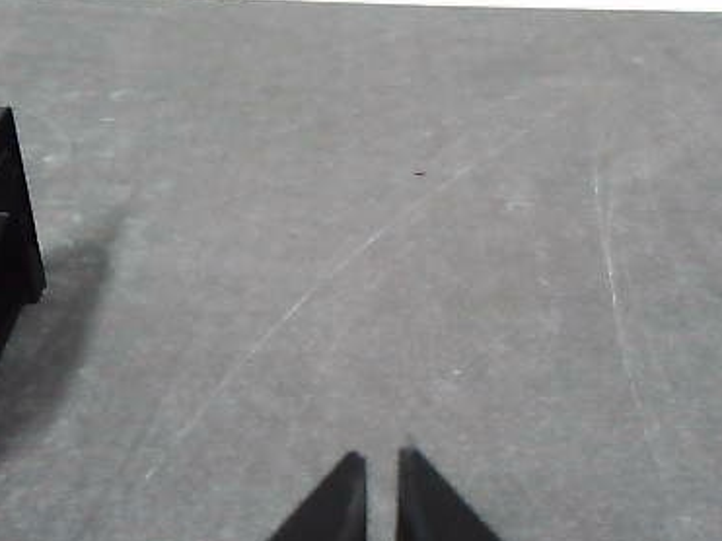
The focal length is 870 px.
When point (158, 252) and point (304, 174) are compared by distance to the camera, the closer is point (158, 252).
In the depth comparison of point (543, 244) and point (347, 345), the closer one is point (347, 345).
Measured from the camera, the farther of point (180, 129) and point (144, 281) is point (180, 129).
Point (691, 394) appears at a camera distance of 32 centimeters.
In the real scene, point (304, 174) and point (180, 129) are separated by 9 centimeters, point to point.
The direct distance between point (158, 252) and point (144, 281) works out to 2 centimeters.
